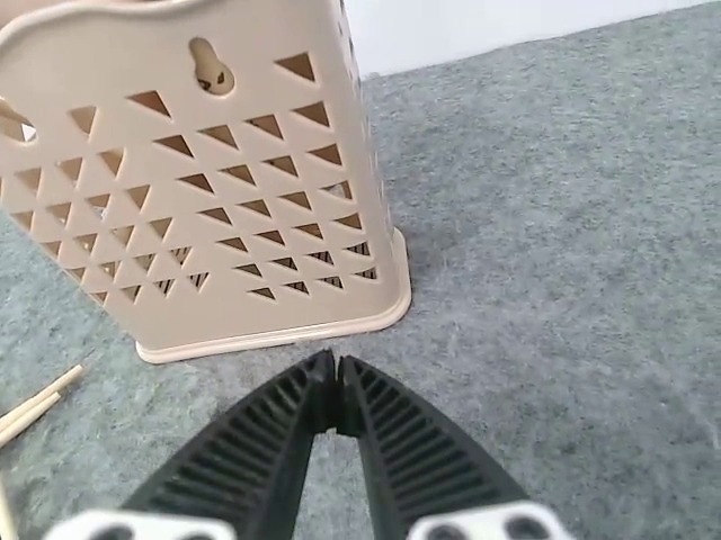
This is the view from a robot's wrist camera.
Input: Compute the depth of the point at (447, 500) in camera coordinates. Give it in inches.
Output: Depth: 3.2 in.
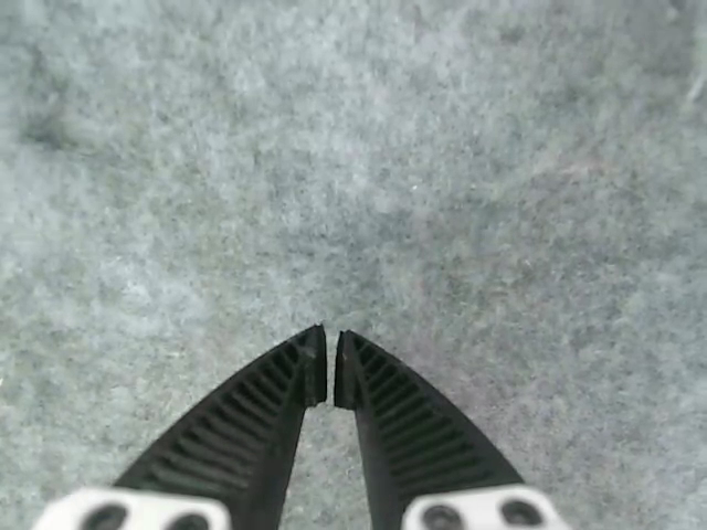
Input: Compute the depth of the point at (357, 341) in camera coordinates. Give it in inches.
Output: Depth: 4.9 in.
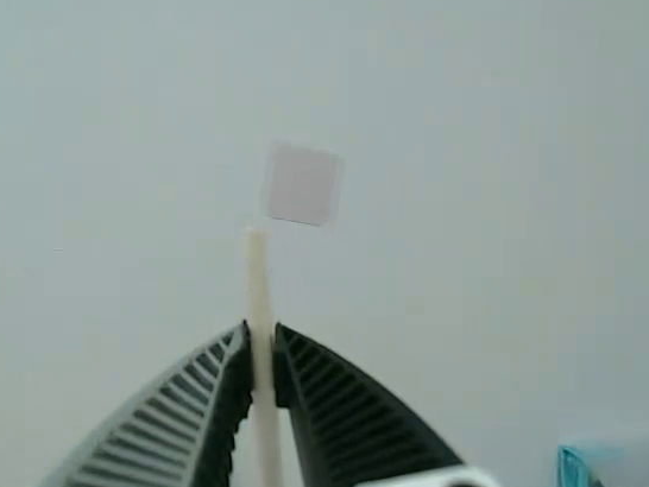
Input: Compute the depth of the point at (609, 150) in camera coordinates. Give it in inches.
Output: Depth: 18.9 in.
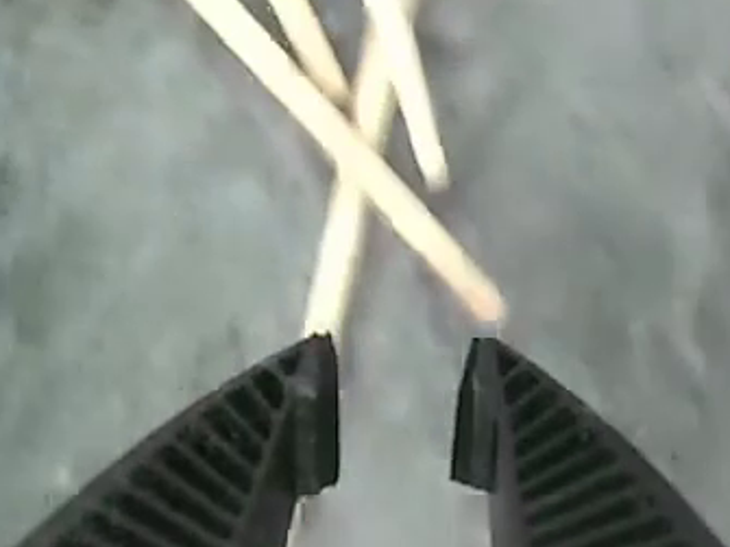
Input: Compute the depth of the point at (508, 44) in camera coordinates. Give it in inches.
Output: Depth: 6.6 in.
